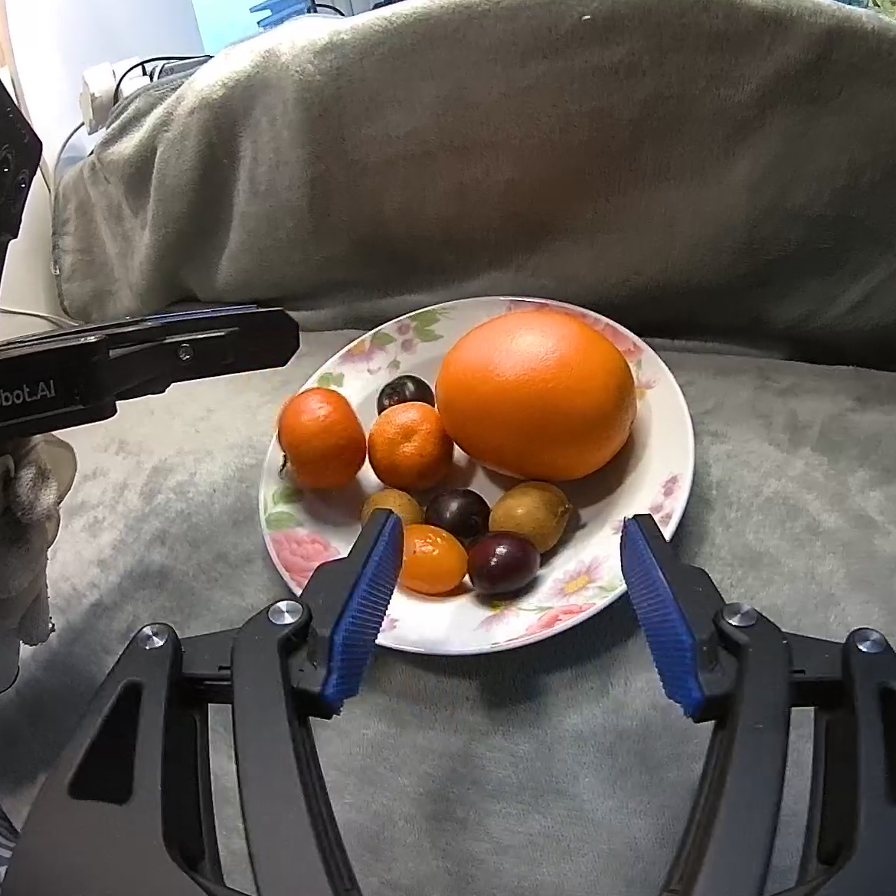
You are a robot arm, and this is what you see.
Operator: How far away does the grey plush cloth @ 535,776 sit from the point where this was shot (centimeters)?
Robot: 11.5cm
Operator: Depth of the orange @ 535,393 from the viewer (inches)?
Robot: 6.2in
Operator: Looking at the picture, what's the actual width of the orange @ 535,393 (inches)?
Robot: 2.9in
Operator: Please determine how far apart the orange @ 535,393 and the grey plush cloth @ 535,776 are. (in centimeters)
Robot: 12.9cm
